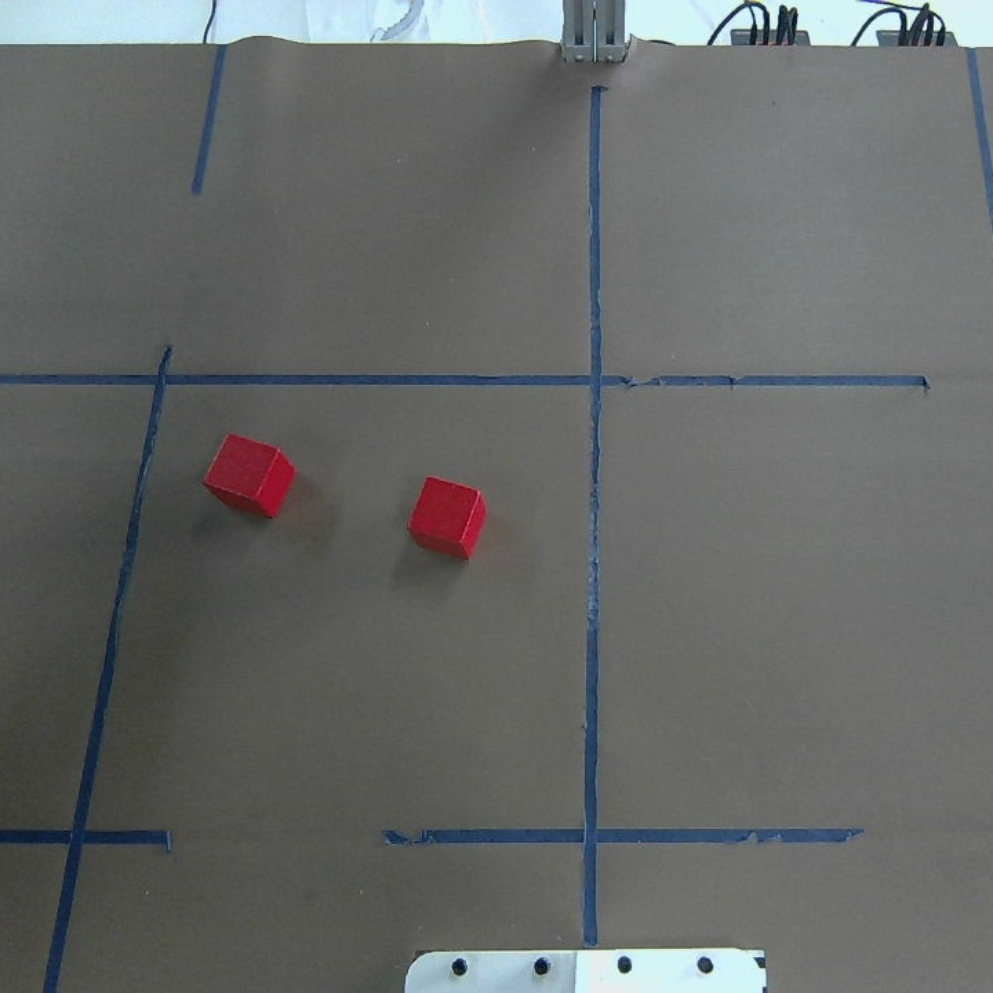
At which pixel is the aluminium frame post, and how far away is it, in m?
(593, 31), 0.992 m
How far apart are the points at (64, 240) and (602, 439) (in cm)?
56.7
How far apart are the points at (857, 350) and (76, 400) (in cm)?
72.5
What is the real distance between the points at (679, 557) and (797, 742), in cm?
18.2
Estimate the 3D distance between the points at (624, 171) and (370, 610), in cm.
50.5
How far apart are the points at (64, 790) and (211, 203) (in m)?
0.564
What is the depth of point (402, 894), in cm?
73.9
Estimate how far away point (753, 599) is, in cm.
82.3
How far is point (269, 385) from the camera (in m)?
0.893
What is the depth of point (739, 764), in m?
0.777
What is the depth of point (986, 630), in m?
0.818
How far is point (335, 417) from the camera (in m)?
0.885
